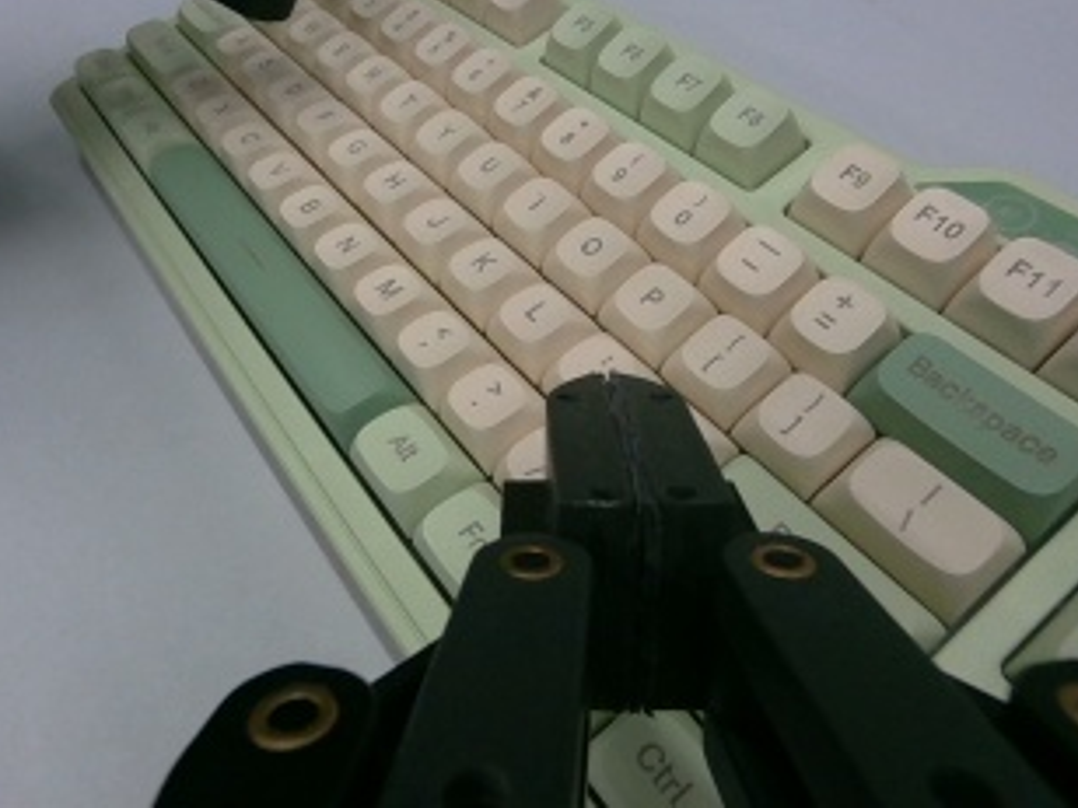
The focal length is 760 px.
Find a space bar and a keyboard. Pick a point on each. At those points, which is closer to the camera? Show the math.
Space bar: at (337, 372), depth ≈ 15.5 cm
Keyboard: at (467, 201), depth ≈ 18.0 cm
Compare the depths: 15.5 < 18.0
Answer: space bar
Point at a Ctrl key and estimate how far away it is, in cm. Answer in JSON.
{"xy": [649, 764], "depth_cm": 10.5}
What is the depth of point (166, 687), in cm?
15.1
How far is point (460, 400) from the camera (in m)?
0.145
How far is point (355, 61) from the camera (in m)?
0.216
